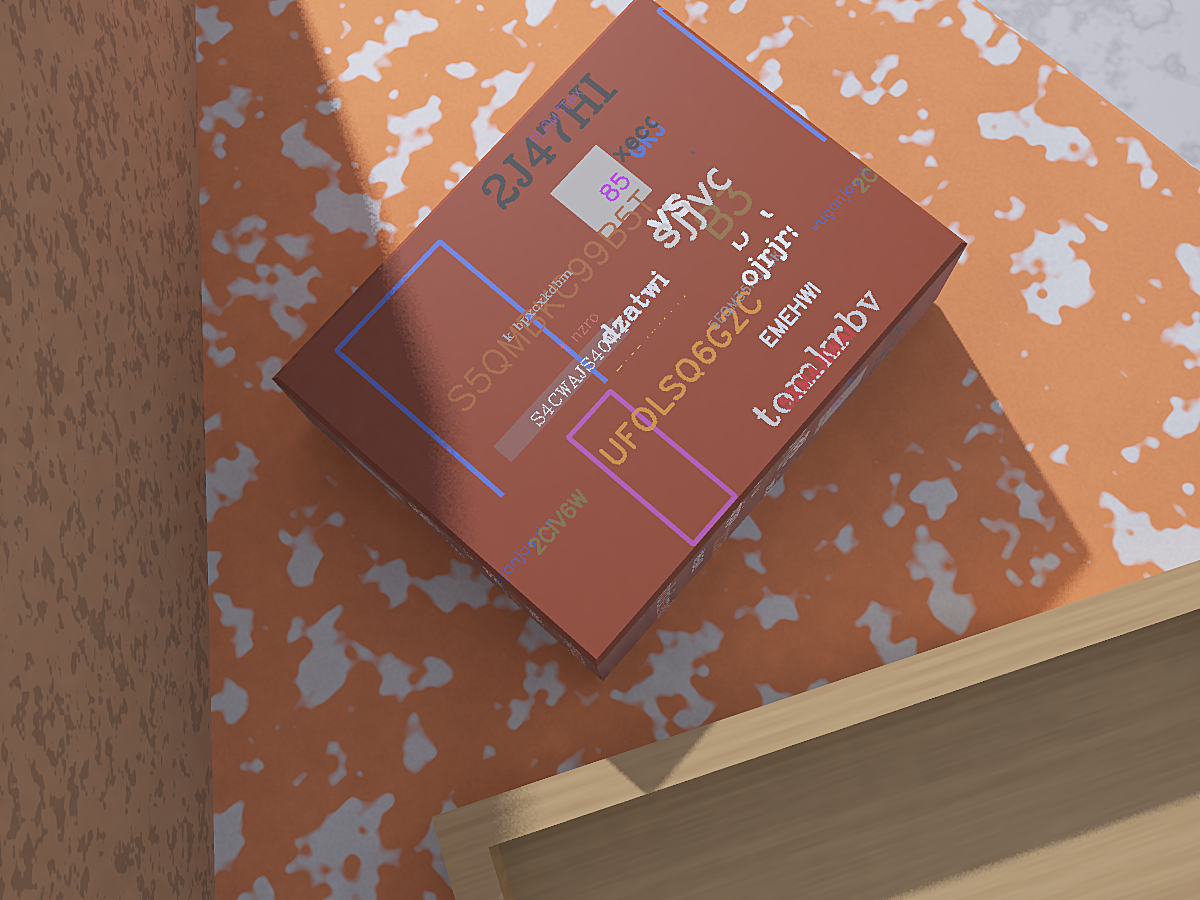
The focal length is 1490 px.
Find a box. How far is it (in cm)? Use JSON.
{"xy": [621, 330], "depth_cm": 23.2}
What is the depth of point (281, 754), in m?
0.247
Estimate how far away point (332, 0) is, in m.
0.279
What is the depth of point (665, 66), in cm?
24.2
